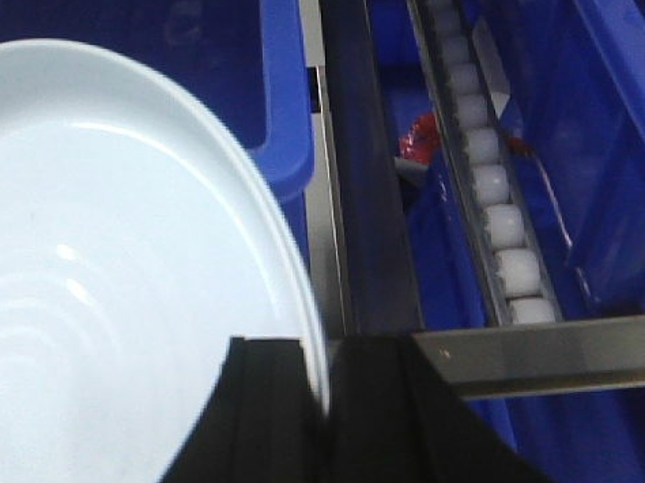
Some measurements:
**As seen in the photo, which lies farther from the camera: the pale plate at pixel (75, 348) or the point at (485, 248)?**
the point at (485, 248)

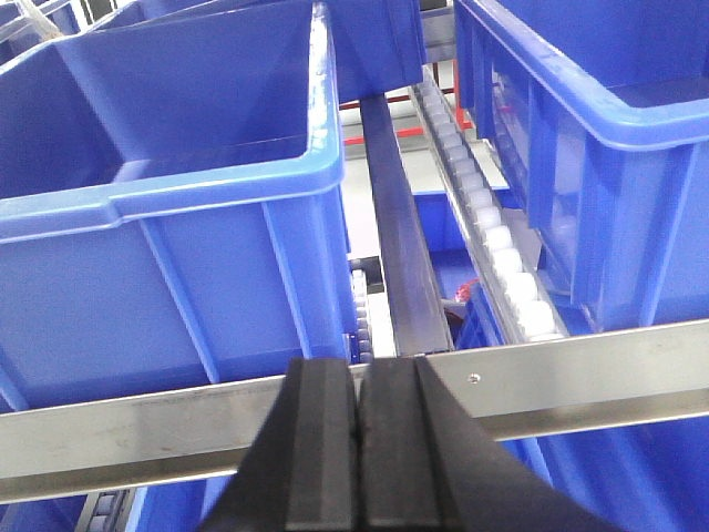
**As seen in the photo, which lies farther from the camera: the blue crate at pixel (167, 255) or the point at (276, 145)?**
the point at (276, 145)

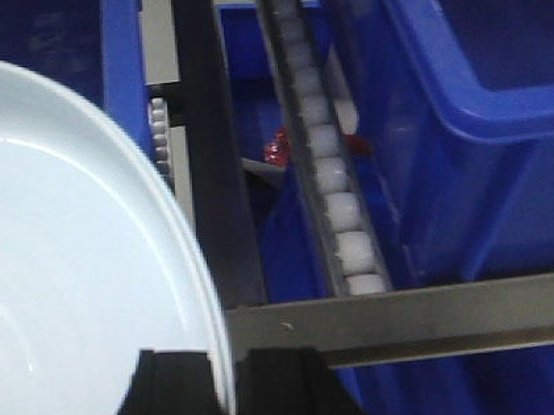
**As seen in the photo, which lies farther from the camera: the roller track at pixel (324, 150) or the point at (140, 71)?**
the roller track at pixel (324, 150)

